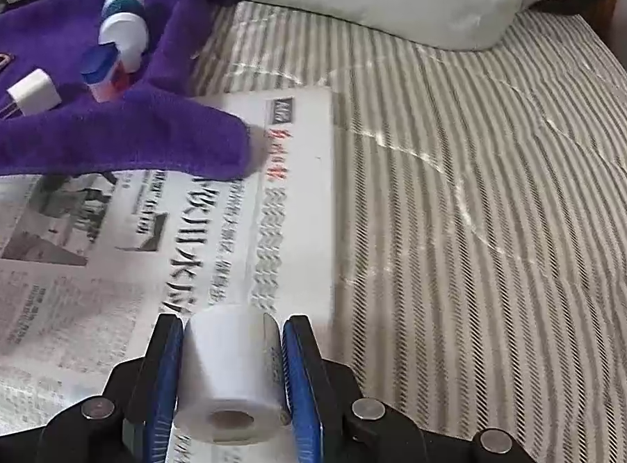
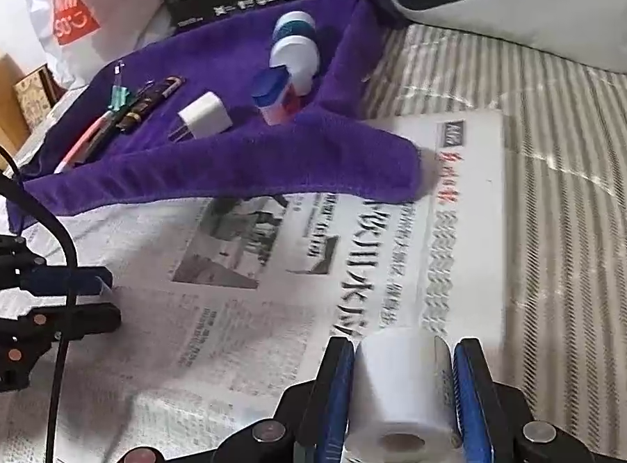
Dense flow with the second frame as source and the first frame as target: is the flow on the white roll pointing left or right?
left

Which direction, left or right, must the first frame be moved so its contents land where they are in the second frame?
right

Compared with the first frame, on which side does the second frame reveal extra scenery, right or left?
left

